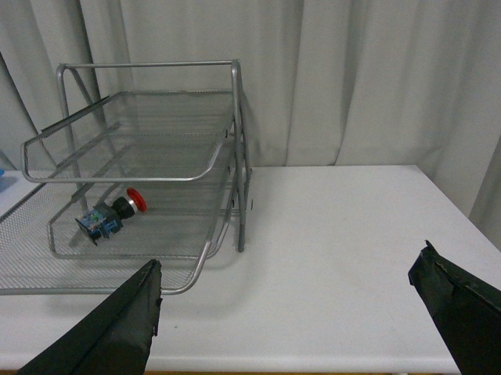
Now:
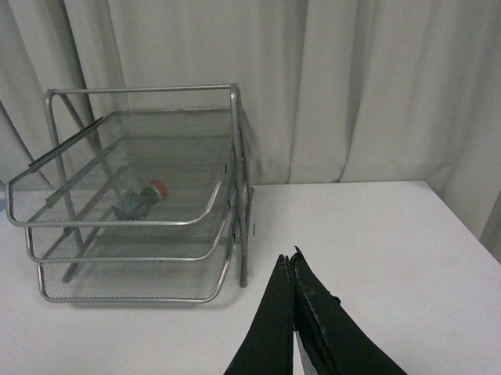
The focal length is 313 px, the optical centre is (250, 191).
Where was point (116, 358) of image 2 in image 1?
hidden
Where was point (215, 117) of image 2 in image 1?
[216, 98]
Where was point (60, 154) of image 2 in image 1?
[70, 124]
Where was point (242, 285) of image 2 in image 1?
[239, 250]
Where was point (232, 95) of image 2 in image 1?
[233, 70]
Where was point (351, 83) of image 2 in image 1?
[346, 67]
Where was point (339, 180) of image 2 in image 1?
[334, 163]
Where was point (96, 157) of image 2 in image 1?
[102, 133]
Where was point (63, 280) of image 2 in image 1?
[71, 245]
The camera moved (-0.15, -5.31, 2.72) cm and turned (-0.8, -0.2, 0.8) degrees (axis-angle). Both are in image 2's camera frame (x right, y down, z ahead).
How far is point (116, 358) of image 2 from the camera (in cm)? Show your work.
Same point in image 1: hidden, so can't triangulate
Depth by eye ≈ 37.1 cm
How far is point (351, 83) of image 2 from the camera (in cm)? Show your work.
Same point in image 1: (346, 67)
Lens distortion: small
With the camera's turn undone = (346, 67) rotated by (0.8, 0.2, -0.8) degrees = (346, 60)
Shift in y = 60 - 83 = -23 px
Pixels from centre = 60 - 191 = -131 px
Depth = (focal length * move down - pixels from centre * move ahead) / shift = (313 * (-5.31) - (-131) * 2.72) / (-23) = (-1662.03 - (-356.32)) / (-23) = -1305.71 / (-23) = 56.8 cm
